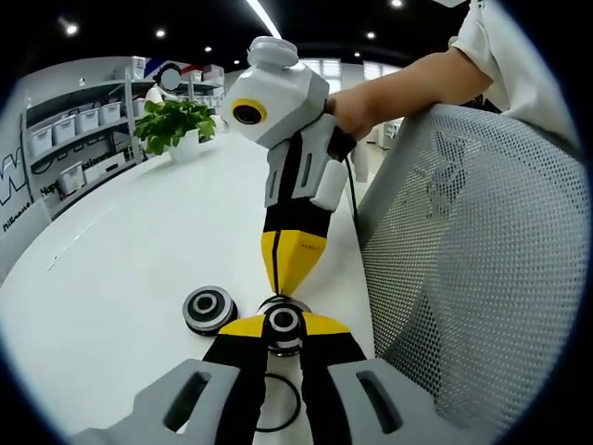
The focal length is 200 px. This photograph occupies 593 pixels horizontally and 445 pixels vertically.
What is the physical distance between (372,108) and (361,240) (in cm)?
16.2

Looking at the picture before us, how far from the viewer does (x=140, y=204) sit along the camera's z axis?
360 mm

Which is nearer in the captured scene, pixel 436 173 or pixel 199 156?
pixel 436 173

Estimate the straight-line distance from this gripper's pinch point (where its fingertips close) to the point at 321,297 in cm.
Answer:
5.0

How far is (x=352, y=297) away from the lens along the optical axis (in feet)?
0.514

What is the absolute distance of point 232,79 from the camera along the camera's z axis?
4244 millimetres

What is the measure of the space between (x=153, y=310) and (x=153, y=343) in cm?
3.8

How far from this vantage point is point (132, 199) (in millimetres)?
398

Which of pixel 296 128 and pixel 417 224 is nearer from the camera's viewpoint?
pixel 296 128

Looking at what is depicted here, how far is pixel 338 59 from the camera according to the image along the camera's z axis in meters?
3.969

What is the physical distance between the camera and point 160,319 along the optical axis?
0.133 metres

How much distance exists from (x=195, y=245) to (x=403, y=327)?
9.55 inches

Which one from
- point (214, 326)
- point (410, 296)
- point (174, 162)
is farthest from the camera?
point (174, 162)

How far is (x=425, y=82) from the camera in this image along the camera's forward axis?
0.142m

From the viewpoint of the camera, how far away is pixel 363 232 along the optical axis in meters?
0.246

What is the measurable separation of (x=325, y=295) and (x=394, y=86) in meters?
0.233

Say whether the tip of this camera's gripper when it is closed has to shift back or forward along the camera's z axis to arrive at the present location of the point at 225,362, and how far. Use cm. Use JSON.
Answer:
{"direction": "back", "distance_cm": 5.7}

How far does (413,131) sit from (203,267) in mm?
297

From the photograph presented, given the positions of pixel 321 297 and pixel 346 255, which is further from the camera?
pixel 346 255

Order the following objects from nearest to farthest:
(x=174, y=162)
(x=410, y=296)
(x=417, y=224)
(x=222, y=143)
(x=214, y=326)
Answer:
(x=214, y=326)
(x=410, y=296)
(x=417, y=224)
(x=174, y=162)
(x=222, y=143)

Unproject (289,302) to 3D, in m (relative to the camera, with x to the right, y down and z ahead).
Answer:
(-0.001, 0.056, 0.136)

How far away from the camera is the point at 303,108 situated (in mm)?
118

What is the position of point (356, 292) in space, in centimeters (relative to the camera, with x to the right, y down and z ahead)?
(5.8, 5.9, 16.0)

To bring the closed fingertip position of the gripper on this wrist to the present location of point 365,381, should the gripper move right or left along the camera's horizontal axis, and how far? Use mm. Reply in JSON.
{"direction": "right", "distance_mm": 22}

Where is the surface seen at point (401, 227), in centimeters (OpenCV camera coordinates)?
(11.7, 0.2, 18.5)

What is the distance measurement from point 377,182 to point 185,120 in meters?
0.727

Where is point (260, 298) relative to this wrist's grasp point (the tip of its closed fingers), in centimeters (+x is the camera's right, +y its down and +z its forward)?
(-3.0, 0.5, 4.4)
